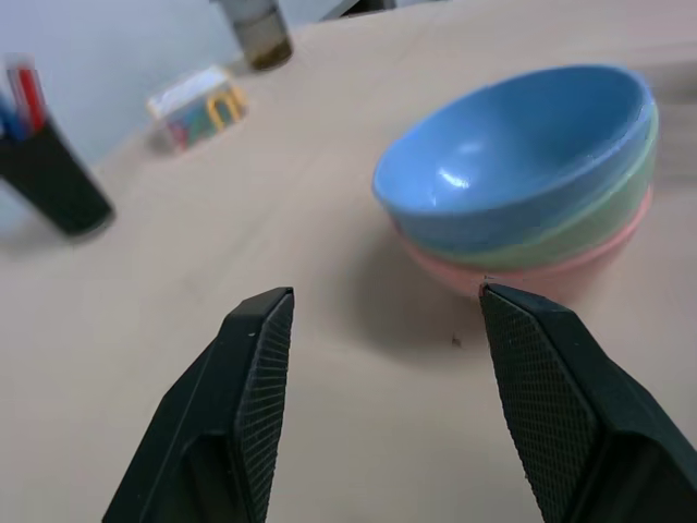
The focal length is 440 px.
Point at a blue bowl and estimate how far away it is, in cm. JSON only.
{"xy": [522, 163], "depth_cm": 26.4}
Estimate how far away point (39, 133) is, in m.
0.406
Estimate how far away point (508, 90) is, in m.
0.254
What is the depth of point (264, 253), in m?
0.372
